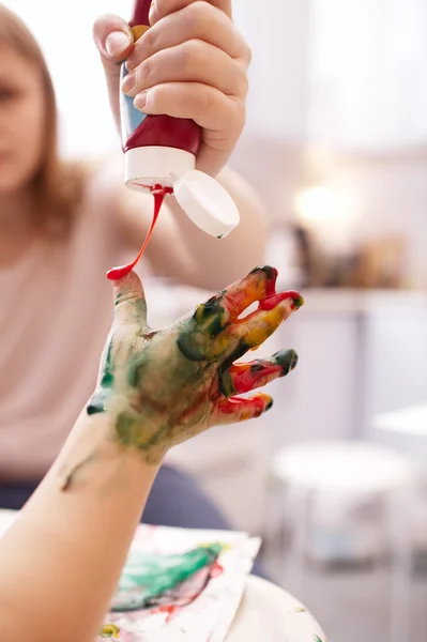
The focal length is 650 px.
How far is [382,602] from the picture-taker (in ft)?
5.66

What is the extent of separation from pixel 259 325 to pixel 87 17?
1195mm

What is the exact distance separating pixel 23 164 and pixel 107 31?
0.43 m

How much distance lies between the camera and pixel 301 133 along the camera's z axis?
2250mm

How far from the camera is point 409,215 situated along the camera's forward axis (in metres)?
2.40

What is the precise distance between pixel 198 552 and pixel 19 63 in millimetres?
554

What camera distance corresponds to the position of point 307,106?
87.5 inches

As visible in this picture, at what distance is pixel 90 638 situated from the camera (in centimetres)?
33

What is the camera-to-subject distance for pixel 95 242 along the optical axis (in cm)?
88

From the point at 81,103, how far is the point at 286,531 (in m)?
1.42

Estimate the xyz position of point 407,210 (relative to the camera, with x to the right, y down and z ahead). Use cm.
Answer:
(71, -41, 240)

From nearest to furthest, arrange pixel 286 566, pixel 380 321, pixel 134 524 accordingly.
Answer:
pixel 134 524 → pixel 286 566 → pixel 380 321

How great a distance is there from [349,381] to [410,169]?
2.62 feet

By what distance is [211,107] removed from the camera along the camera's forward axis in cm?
39

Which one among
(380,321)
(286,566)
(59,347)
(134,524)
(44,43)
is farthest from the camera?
(380,321)

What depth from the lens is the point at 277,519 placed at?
7.02 feet

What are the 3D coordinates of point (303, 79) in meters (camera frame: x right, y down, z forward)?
(0.30, -0.80, 2.18)

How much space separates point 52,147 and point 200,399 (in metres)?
0.58

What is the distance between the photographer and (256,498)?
1.95 metres

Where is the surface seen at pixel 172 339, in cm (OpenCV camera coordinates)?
(-2, 1, 38)

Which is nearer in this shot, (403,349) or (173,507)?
(173,507)

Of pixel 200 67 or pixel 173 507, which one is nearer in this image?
pixel 200 67

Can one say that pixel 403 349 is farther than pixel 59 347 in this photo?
Yes
